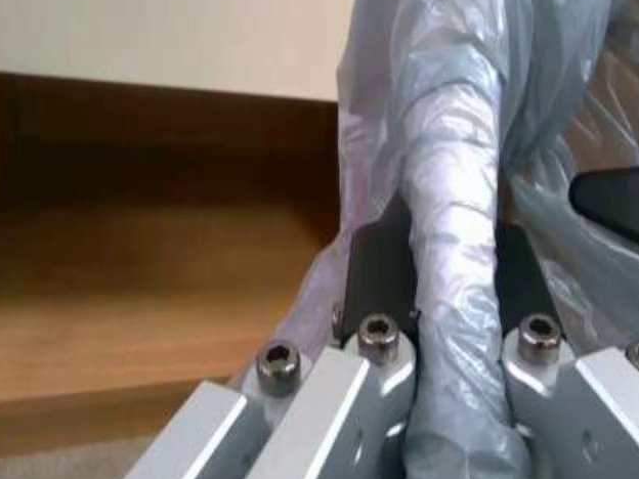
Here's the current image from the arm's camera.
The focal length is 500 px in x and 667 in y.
Along the viewing direction, how far away is point (141, 276)?
=> 51.4 cm
How much distance separates the camera from point (303, 122)?
=> 70.0 cm
At what distance from the camera does point (173, 385) appear?
=> 44.8 cm
At what distance from the camera does point (18, 356) appear?
=> 43.5 cm
What distance separates point (175, 303) from the camera?
=> 49.9 cm
